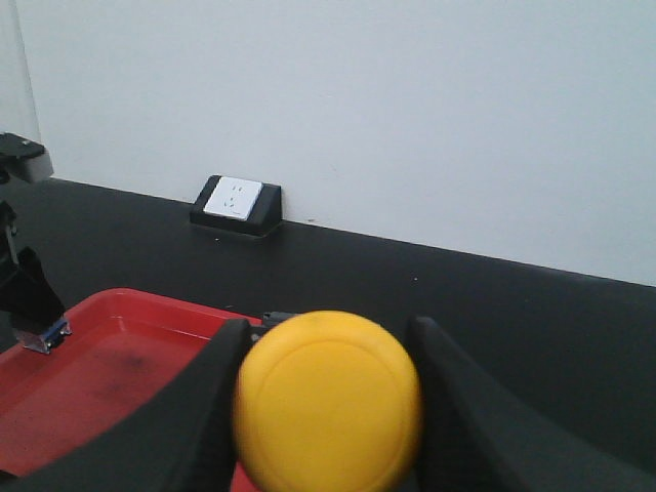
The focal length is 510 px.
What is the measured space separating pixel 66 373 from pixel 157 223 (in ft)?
1.37

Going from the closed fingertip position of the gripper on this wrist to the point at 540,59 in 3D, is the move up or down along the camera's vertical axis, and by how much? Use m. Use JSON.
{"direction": "up", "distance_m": 0.274}

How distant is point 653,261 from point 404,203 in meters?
0.39

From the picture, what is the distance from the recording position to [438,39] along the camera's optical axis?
0.76m

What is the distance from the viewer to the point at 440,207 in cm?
86.1

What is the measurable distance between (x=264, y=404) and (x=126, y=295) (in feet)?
1.97

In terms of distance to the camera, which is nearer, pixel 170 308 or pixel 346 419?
pixel 346 419

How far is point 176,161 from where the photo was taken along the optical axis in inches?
39.64

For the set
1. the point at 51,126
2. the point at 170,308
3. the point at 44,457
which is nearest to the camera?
the point at 44,457

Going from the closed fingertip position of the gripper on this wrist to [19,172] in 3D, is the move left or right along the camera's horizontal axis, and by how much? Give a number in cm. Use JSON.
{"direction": "left", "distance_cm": 24.0}

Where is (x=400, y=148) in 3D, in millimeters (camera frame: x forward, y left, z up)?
(845, -122, 137)

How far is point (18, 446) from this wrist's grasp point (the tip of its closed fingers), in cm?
46.5

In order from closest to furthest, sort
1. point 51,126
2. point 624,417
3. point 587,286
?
point 624,417
point 587,286
point 51,126

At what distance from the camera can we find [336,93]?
0.85 meters

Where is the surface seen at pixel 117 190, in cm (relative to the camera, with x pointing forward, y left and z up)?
(108.4, 44.5, 8.5)

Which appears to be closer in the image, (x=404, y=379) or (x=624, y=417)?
(x=404, y=379)

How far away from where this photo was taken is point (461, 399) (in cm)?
8.2

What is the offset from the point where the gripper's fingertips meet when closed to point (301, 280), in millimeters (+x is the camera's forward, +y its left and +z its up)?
(641, 38, -46)

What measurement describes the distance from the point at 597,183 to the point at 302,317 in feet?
2.57

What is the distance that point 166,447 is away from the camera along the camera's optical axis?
69 mm

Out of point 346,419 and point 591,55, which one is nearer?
point 346,419

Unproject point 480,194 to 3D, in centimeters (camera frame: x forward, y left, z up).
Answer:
(83.1, -25.1, 5.9)

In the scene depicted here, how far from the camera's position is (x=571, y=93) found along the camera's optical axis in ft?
2.41

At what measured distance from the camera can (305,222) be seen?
3.142ft

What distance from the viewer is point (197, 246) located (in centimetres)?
85.0

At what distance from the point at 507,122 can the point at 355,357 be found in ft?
2.47

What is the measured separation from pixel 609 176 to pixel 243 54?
616mm
